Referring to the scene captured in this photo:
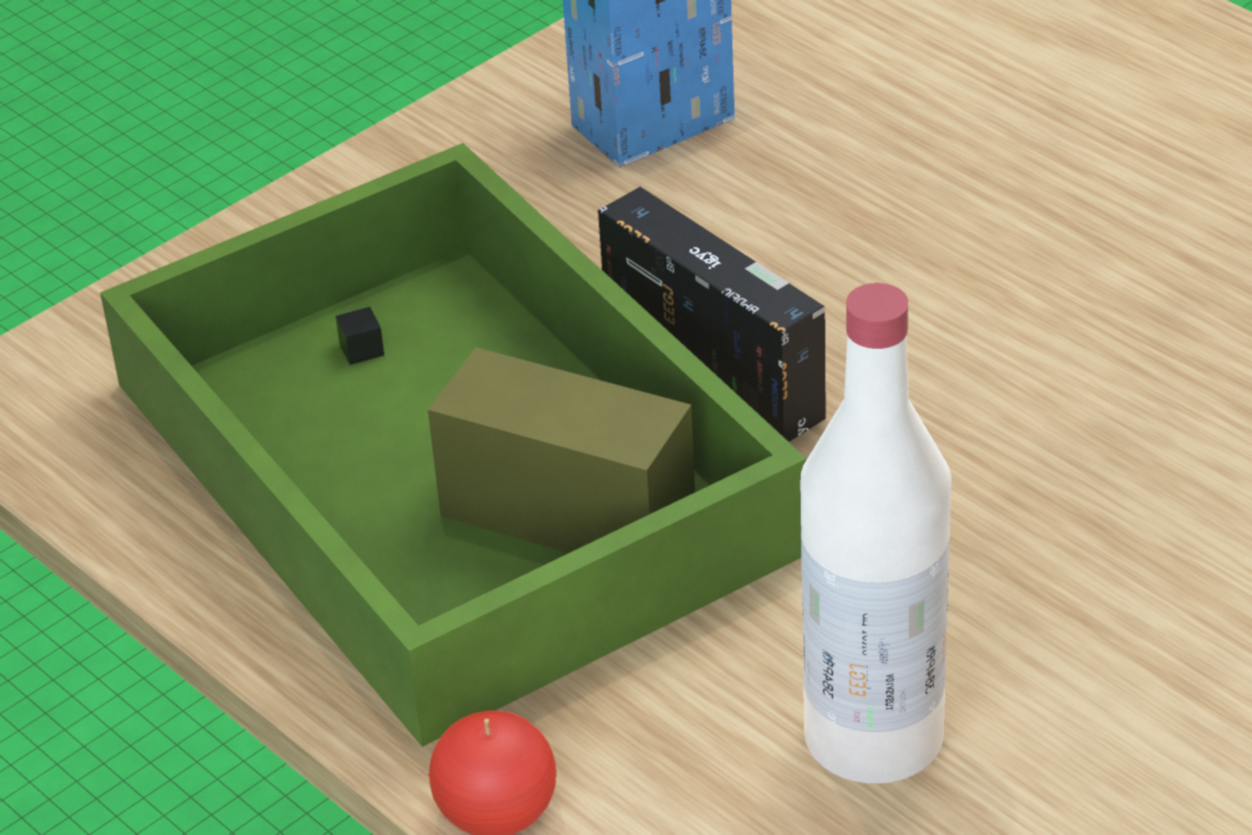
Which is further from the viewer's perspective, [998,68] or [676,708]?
[998,68]

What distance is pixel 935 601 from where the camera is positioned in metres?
1.561

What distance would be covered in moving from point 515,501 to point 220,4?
7.097 ft

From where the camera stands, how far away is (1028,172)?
203.6 centimetres

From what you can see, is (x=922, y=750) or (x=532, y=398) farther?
(x=532, y=398)

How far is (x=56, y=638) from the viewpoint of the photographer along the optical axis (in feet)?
9.724

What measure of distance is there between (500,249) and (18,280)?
5.156ft

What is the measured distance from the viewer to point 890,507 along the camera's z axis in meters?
1.505

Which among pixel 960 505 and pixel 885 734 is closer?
pixel 885 734

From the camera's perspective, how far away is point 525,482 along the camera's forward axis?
1.751 m

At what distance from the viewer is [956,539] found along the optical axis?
177.1 cm

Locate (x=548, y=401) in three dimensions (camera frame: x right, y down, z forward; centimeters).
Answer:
(-4.5, -0.9, 174.9)

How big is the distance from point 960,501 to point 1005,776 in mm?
219

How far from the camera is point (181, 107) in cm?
363.9

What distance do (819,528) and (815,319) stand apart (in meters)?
0.293

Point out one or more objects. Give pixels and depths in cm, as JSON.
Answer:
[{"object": "cube", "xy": [360, 335], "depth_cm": 190.2}, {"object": "bottle", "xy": [874, 562], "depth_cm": 152.4}]

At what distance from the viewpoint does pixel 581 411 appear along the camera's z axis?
5.712ft

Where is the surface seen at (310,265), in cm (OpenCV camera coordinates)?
(-20.0, -9.7, 193.0)
